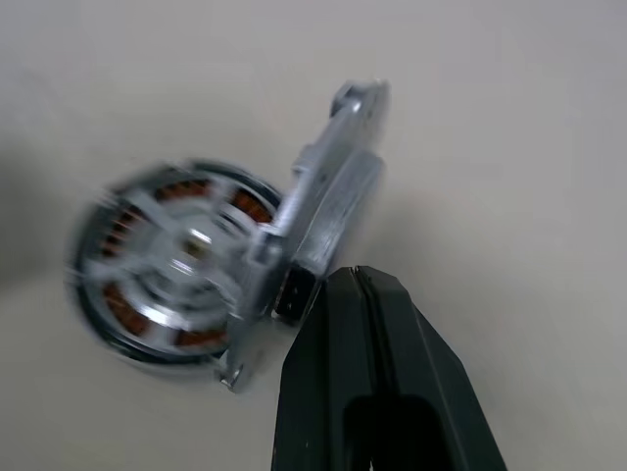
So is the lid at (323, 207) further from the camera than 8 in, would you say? No.
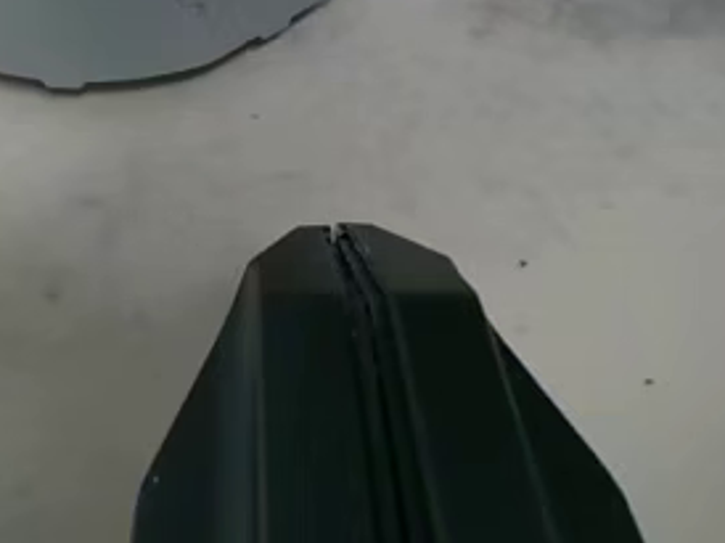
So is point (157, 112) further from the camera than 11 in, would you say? No.
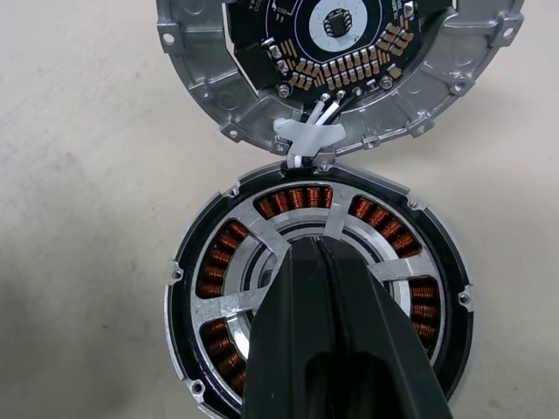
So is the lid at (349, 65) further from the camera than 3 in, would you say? Yes.
